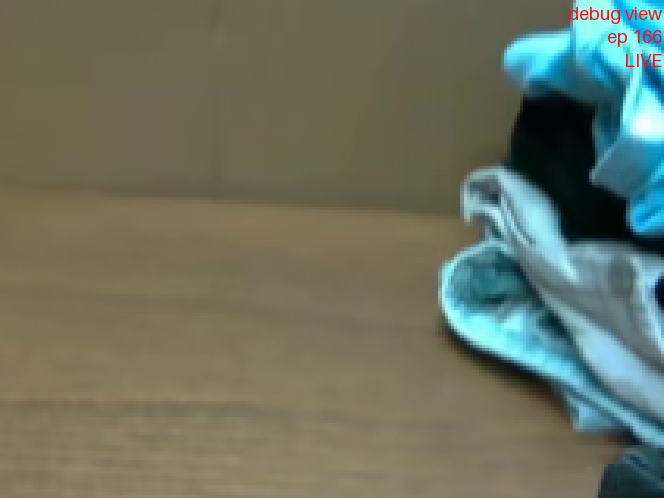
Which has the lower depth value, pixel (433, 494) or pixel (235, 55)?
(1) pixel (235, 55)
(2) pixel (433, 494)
(2)

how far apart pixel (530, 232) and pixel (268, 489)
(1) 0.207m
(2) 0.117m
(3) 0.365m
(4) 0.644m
(1)

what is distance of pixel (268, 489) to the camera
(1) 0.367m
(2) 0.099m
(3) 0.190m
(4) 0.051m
(1)

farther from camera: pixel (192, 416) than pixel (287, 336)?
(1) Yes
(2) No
(2)

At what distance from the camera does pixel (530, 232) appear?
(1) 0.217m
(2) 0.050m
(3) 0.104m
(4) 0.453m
(4)

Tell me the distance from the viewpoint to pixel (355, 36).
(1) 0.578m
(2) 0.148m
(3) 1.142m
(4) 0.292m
(1)

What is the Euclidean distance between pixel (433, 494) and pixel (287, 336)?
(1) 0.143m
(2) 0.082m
(1)

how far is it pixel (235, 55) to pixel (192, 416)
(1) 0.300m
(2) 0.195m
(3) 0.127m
(1)

